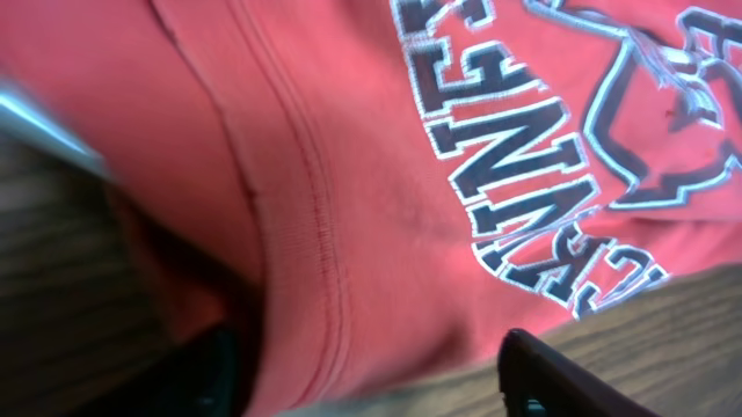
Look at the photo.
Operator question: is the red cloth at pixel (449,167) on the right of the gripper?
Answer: yes
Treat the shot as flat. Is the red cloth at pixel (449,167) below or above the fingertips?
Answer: above
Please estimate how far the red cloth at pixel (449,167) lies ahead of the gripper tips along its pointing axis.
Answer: 3 cm
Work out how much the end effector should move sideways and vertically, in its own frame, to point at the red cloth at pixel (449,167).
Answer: right by 2 cm / up by 4 cm
